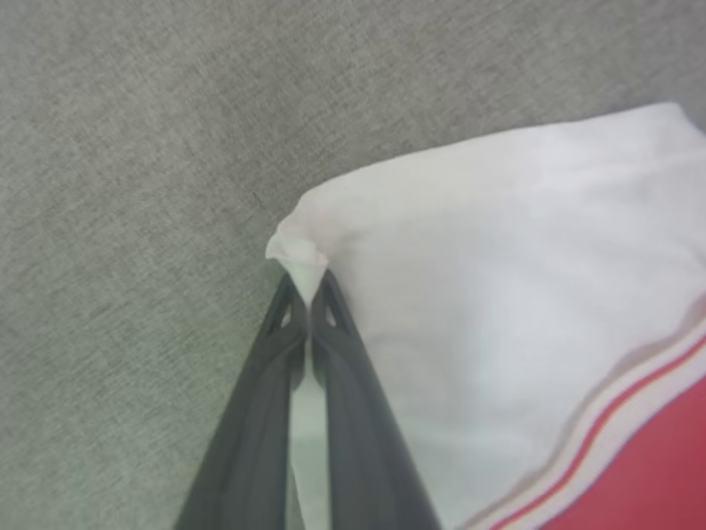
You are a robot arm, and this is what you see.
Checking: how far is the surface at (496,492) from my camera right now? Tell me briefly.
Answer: The depth at the surface at (496,492) is 11.4 cm.
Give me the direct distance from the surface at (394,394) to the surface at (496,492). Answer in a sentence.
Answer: The distance from the surface at (394,394) to the surface at (496,492) is 4.5 cm.
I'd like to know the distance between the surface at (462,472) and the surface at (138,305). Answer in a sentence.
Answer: The direct distance between the surface at (462,472) and the surface at (138,305) works out to 11.1 cm.
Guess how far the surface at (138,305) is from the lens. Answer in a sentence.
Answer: The range from the camera to the surface at (138,305) is 10.4 cm.
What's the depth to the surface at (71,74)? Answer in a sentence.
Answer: Seen from the camera, the surface at (71,74) lies at a depth of 9.7 cm.
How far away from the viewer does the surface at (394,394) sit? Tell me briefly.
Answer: The surface at (394,394) sits 10.9 cm from the camera.
